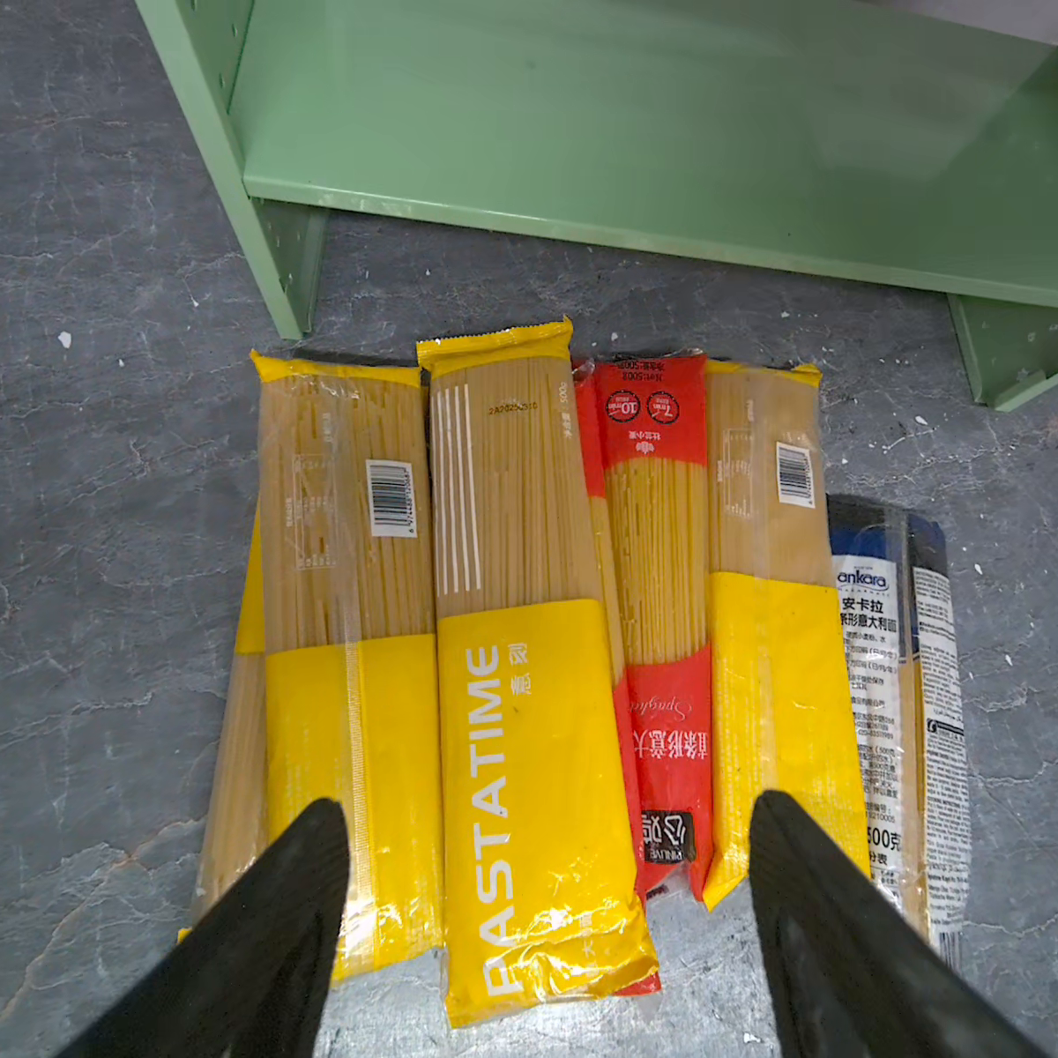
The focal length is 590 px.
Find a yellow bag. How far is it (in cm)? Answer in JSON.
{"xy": [543, 905], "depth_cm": 24.4}
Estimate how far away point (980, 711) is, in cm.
36.9
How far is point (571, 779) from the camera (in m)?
0.260
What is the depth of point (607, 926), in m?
0.245
